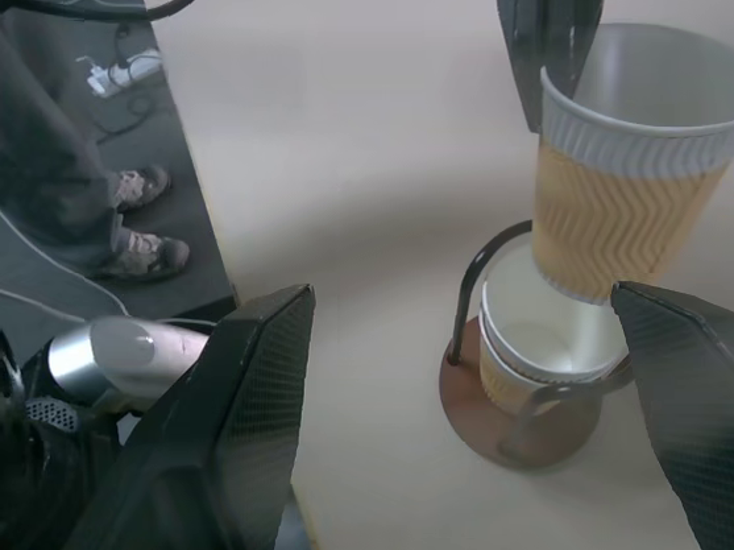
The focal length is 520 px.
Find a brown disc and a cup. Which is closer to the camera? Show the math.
Brown disc: at (490, 424), depth ≈ 32.4 cm
Cup: at (637, 152), depth ≈ 15.2 cm
Depths: 15.2 < 32.4
Closer to the camera: cup
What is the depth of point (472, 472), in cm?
31.2
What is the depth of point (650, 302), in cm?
8.9
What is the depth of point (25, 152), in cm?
89.1
